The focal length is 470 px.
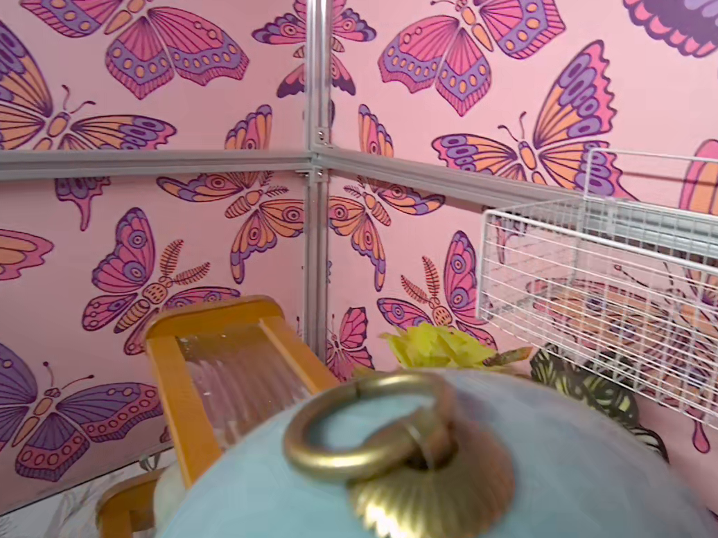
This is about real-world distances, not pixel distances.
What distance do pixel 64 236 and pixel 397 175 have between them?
1.457ft

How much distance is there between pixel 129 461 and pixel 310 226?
442 mm

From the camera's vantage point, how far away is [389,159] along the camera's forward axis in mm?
663

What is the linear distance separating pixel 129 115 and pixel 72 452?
0.455 meters

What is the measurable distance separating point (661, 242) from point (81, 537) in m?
0.694

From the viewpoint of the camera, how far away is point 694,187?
14.68 inches

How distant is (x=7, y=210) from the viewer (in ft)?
2.118

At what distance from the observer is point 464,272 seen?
622 mm

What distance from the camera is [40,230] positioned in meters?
0.668

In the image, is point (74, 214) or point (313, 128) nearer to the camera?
point (74, 214)

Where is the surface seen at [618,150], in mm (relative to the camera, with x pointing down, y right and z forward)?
(-100, 237, 386)

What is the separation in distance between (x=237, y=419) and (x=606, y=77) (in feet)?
1.410

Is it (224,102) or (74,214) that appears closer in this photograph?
(74,214)

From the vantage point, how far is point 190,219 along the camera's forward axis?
0.768m

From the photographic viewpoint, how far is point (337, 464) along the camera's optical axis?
2.59 inches

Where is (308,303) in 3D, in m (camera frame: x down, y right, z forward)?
(0.058, -0.086, 0.919)

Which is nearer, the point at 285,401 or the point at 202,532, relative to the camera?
the point at 202,532

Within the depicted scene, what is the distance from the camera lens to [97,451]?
2.573ft

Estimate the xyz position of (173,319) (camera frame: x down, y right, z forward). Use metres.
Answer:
(0.036, -0.144, 0.410)

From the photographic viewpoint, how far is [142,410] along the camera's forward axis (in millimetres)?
807

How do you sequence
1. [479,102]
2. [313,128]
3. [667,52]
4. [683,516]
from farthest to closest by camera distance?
[313,128]
[479,102]
[667,52]
[683,516]

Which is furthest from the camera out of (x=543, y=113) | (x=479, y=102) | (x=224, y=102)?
(x=224, y=102)

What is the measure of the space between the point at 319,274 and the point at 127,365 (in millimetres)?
322
